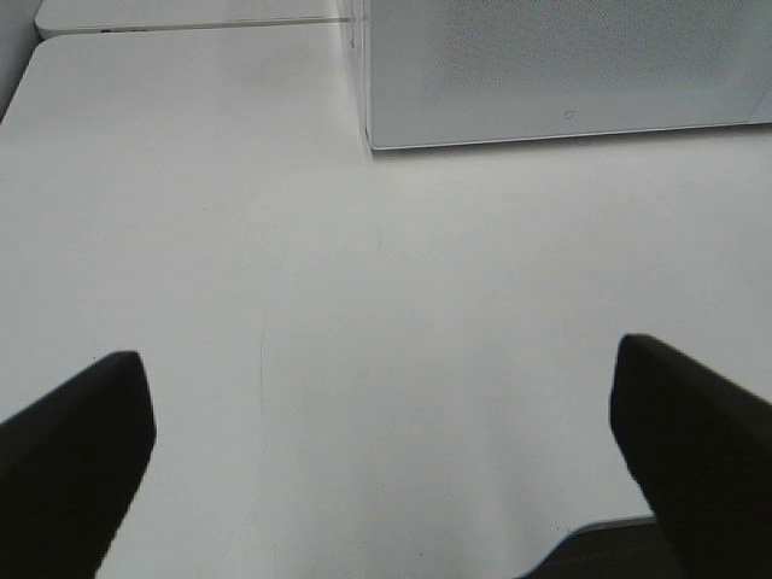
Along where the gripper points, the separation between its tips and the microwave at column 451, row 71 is 40 cm.
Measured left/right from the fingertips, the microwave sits 6 cm to the right.
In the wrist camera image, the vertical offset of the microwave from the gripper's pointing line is 5 cm up.
